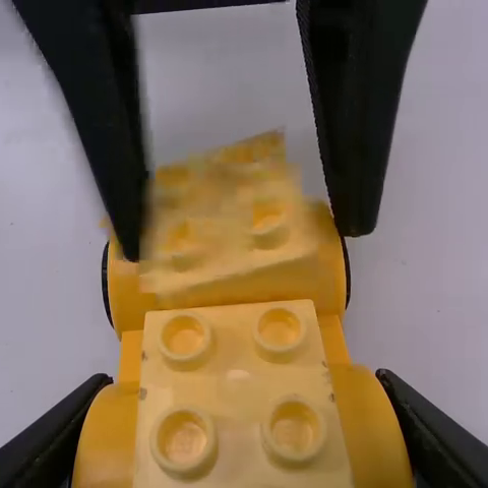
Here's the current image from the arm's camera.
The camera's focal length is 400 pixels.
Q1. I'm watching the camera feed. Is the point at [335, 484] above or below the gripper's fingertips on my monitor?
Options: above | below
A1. below

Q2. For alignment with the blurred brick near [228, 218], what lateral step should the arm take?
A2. 0.3 cm left

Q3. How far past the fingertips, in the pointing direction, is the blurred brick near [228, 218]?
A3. 0.6 cm

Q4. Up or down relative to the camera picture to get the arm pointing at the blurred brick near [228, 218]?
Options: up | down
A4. up

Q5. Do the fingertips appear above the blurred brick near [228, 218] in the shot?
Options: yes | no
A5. no

